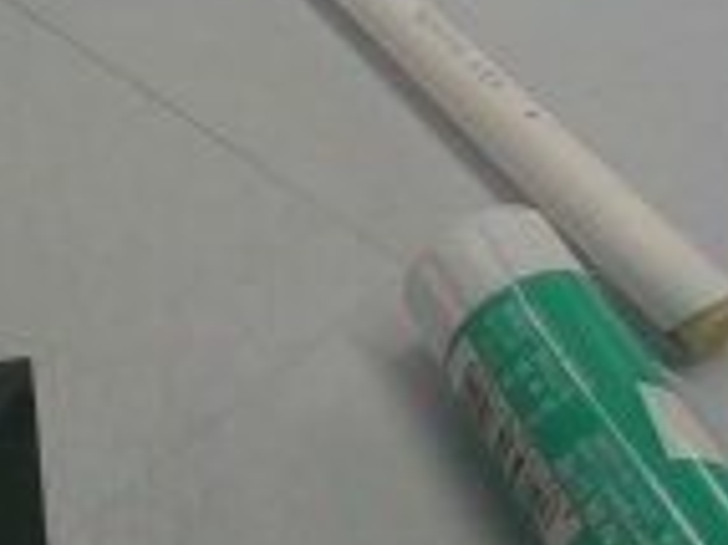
Please tell me the depth of the spot at pixel (94, 221) as seen from the camera.
1. 43.4cm
2. 95.3cm
3. 19.8cm
4. 209.4cm
=> 3. 19.8cm
Depth to the spot at pixel (231, 522), please.
1. 8.9cm
2. 15.6cm
=> 2. 15.6cm
Say the depth of the spot at pixel (282, 364).
1. 11.7cm
2. 26.5cm
3. 40.0cm
4. 17.6cm
=> 4. 17.6cm
Is the spot at pixel (134, 150) nearer to the camera than the spot at pixel (689, 282), or the other way round?
1. the spot at pixel (134, 150)
2. the spot at pixel (689, 282)
=> 2. the spot at pixel (689, 282)
Are the camera and the spot at pixel (486, 455) separated by more than 8.4cm?
1. No
2. Yes
=> 2. Yes
Could you work out the distance between the spot at pixel (282, 364) and the spot at pixel (134, 150)?
1. 1.9cm
2. 1.1cm
3. 6.0cm
4. 3.4cm
=> 3. 6.0cm
Along the viewing direction, how far away is the spot at pixel (588, 481)?
1. 13.5cm
2. 8.3cm
=> 1. 13.5cm
